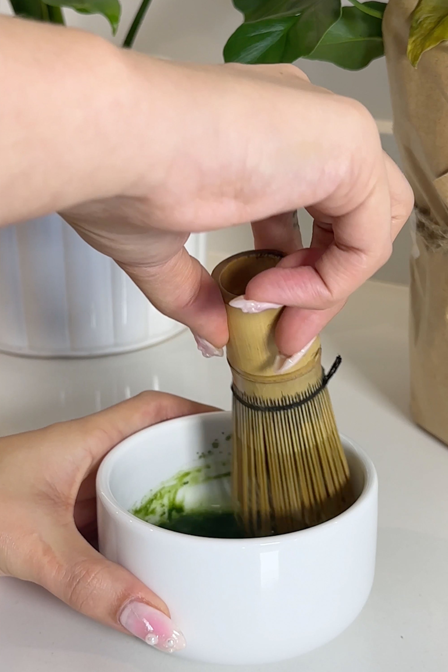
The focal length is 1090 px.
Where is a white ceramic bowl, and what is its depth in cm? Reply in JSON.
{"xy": [235, 571], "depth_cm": 39.3}
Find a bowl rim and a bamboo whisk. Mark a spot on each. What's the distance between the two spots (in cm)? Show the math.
Bowl rim: pixel (218, 541), depth ≈ 39.1 cm
Bamboo whisk: pixel (278, 419), depth ≈ 44.0 cm
Difference across the image ≈ 4.7 cm
Depth difference = 44.0 - 39.1 = 4.9 cm
Total distance = √(difference across the image² + depth difference²) = √(4.7² + 4.9²) = 6.8 cm
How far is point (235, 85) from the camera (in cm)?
33.8
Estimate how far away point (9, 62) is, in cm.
29.4
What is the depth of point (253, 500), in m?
0.463
